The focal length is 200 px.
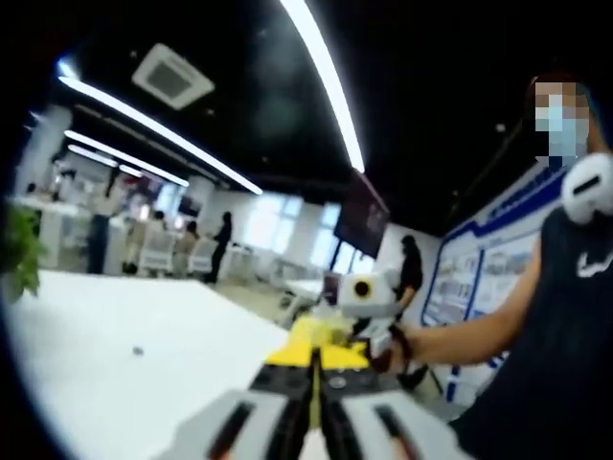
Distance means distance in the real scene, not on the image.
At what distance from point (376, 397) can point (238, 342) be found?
74.7 centimetres

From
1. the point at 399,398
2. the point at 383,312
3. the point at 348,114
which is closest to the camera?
the point at 399,398

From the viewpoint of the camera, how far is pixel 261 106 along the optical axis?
2236 millimetres

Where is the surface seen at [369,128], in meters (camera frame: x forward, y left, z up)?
(2.192, -0.684, 1.556)

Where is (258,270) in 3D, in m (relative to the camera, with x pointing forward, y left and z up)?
(4.668, 1.391, -0.507)

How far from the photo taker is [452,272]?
282.6cm

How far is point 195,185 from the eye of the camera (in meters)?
5.040

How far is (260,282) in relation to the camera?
182.00 inches

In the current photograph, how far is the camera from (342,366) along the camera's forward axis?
0.078 meters

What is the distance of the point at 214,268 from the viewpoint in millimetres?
3343

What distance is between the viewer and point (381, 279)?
0.829 ft

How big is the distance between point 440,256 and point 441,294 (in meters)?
1.218

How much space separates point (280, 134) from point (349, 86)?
1660 mm

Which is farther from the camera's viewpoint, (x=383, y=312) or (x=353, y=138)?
(x=353, y=138)

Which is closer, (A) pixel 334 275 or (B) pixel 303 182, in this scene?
(A) pixel 334 275

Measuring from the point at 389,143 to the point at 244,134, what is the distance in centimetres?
245.2

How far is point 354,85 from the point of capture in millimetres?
1545
